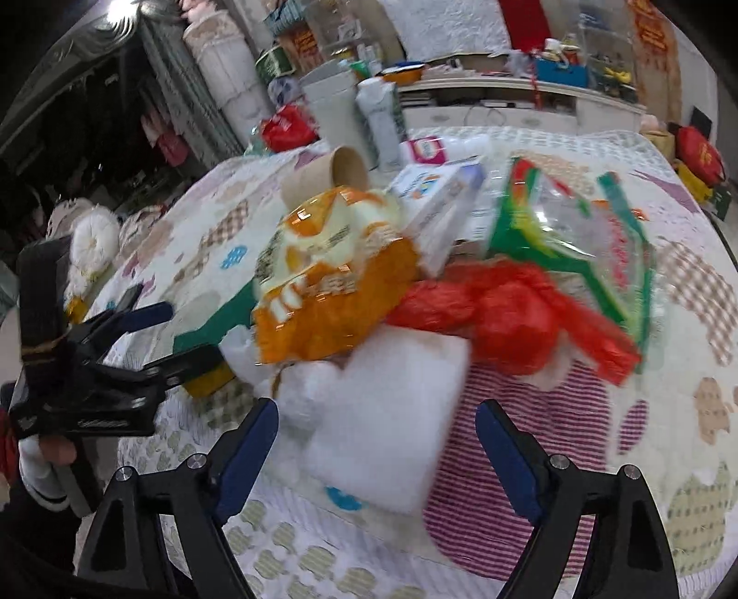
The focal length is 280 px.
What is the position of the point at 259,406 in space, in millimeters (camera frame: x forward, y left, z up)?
(103, 44, -31)

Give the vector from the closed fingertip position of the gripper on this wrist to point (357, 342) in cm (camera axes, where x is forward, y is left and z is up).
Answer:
(1.8, 0.8, 2.9)

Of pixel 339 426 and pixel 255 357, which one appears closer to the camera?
pixel 339 426

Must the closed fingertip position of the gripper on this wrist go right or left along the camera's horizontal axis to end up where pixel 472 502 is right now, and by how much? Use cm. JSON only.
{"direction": "right", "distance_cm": 4.7}

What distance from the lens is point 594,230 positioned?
0.118 m

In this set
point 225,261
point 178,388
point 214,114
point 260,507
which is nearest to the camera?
point 260,507

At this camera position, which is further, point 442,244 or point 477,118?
point 477,118

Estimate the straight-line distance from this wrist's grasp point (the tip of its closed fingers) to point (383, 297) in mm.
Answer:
51

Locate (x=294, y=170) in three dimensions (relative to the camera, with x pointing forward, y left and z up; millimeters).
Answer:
(443, 138, 284)

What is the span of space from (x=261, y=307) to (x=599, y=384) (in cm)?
19.3

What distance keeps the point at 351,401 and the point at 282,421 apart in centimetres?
6.5

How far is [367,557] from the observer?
0.352 feet

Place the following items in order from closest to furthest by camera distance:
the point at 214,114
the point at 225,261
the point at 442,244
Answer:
the point at 442,244 → the point at 225,261 → the point at 214,114

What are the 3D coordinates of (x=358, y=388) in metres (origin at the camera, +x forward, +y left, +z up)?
(0.133, 0.006, -0.029)

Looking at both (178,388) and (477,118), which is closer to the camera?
(178,388)

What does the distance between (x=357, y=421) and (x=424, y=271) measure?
0.104 meters

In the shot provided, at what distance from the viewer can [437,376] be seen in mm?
125

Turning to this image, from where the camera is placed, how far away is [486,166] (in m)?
0.283

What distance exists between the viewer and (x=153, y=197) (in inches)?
92.30

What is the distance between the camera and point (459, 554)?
3.84 inches

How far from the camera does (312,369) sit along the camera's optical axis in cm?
14.3

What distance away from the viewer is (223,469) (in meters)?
0.067

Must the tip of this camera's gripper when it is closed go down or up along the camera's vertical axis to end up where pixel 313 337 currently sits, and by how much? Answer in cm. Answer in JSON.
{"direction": "up", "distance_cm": 3.2}

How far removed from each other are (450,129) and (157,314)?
512 millimetres

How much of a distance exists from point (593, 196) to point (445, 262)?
20.8cm

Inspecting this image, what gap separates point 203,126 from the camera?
1595 mm

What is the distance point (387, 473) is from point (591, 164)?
42.6 centimetres
